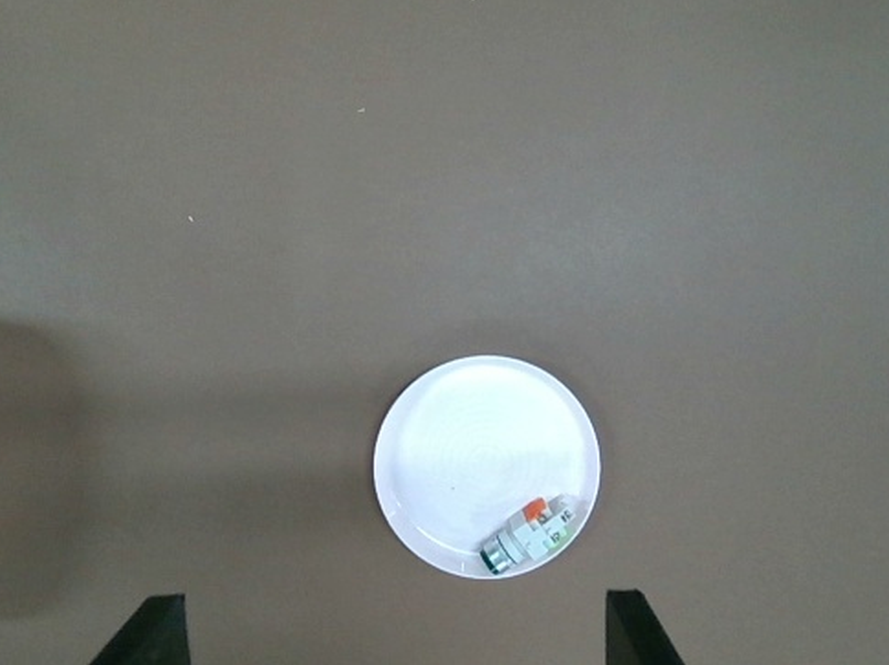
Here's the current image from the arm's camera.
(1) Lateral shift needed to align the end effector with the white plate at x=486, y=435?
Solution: right by 50 mm
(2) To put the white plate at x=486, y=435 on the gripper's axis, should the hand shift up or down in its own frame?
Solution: down
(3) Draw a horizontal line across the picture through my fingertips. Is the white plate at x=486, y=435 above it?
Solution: yes
